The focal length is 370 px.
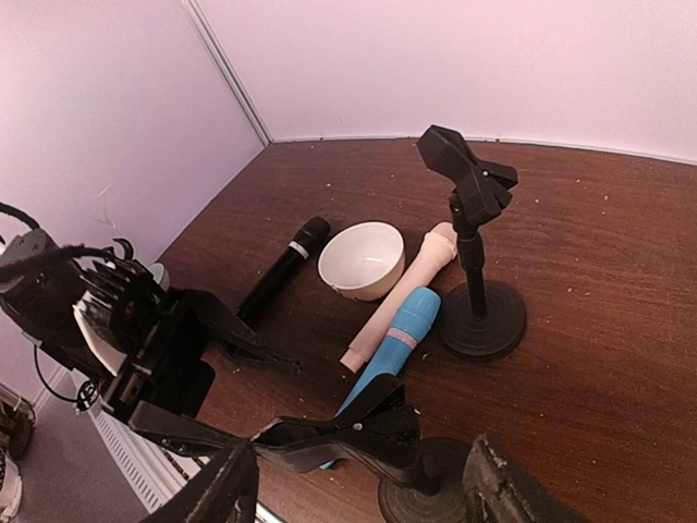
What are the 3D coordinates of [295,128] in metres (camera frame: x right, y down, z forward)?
(-0.164, -0.368, 0.986)

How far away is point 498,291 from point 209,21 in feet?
3.222

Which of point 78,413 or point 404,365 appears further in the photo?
point 78,413

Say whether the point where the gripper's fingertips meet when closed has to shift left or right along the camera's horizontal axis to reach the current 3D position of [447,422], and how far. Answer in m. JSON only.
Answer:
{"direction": "right", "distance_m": 0.096}

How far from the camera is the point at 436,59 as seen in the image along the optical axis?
2.040 ft

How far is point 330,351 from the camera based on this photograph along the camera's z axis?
47.1 cm

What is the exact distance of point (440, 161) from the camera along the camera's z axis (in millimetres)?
254

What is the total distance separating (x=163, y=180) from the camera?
0.859 metres

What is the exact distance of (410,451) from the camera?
15.3 cm

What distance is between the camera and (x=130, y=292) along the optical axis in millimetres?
154

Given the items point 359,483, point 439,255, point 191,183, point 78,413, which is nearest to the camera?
point 359,483

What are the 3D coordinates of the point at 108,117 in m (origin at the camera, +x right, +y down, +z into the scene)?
(-0.588, -0.340, 0.704)

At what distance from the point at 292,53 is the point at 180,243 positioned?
1.751 feet

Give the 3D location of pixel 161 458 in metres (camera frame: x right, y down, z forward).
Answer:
(-0.278, 0.287, 0.430)

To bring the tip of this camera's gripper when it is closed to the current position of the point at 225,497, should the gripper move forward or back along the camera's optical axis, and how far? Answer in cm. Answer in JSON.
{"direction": "back", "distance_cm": 2.2}

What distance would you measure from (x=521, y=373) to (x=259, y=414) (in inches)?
12.64

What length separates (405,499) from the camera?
29.6cm

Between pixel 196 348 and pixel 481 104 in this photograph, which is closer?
pixel 196 348

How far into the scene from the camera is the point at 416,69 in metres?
0.662

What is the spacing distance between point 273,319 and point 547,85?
605 millimetres

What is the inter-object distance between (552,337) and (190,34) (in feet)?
3.507

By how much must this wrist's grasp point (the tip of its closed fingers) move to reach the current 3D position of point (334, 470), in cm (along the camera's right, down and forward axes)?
(-2.2, 17.5, 26.5)

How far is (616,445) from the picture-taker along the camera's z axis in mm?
262

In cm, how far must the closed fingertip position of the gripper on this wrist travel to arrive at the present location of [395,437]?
7.3

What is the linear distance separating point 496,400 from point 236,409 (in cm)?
32.9

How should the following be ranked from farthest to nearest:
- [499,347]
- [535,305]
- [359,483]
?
1. [535,305]
2. [499,347]
3. [359,483]

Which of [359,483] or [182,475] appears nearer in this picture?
[359,483]
